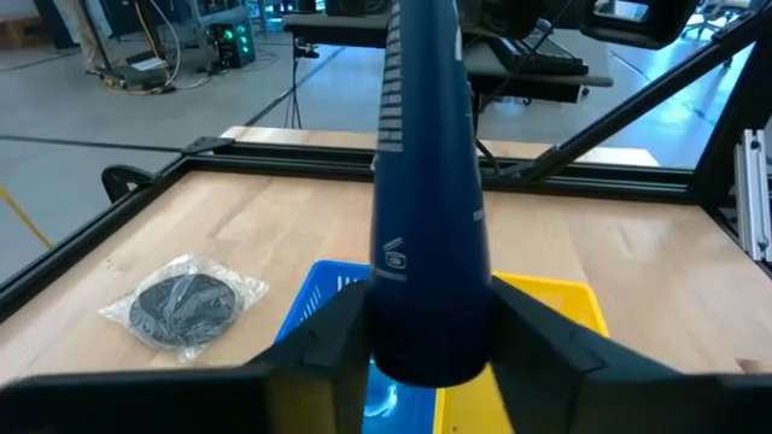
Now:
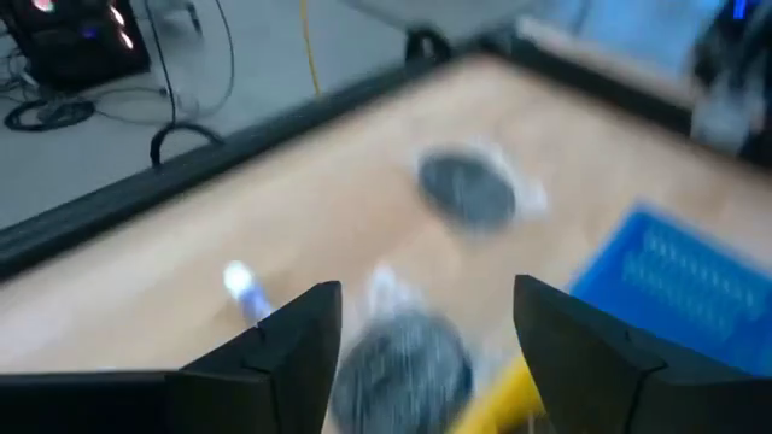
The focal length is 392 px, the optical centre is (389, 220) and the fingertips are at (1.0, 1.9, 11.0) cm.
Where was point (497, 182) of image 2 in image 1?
[217, 289]
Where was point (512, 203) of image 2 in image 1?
[233, 302]
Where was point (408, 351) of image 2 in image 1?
out of view
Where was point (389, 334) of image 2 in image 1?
out of view
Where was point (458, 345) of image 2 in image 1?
out of view
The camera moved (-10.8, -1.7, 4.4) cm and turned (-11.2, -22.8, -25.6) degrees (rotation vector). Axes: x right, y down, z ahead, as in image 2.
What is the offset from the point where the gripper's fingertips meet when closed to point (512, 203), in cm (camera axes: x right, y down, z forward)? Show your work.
In image 1: (233, 302)
Lens distortion: small
Corrected for the turn = (233, 302) rotated by (11.2, 22.8, 25.6) degrees = (391, 187)
Shift in x = 391 - 512 = -121 px
Pixels from centre = 391 - 389 = 2 px
Depth = (focal length * move right - pixels from centre * move ahead) / shift = (392 * (-10.8) - 2 * 4.4) / (-121) = (-4233.6 - 8.8) / (-121) = -4242.4 / (-121) = 35.1 cm
Right of the camera = (x - centre x) * depth / focal length = (512 - 389) * 35.1 / 392 = 11.0 cm
Down from the camera = (y - centre y) * depth / focal length = (203 - 220) * 35.1 / 392 = -1.5 cm
From the fingertips = (right, down, depth) - fingertips = (11.0, -1.5, 35.1) - (1.0, 1.9, 11.0) = (10.0, -3.4, 24.1) cm
Between the fingers? no
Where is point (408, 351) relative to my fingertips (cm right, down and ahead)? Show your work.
In image 1: out of view, so can't triangulate
Depth: about 23.9 cm
Right of the camera = (x - centre x) * depth / focal length = (408 - 389) * 23.9 / 392 = 1.2 cm
Down from the camera = (y - centre y) * depth / focal length = (351 - 220) * 23.9 / 392 = 8.0 cm
From the fingertips = (right, down, depth) - fingertips = (1.2, 8.0, 23.9) - (1.0, 1.9, 11.0) = (0.2, 6.1, 12.9) cm
Between the fingers? no
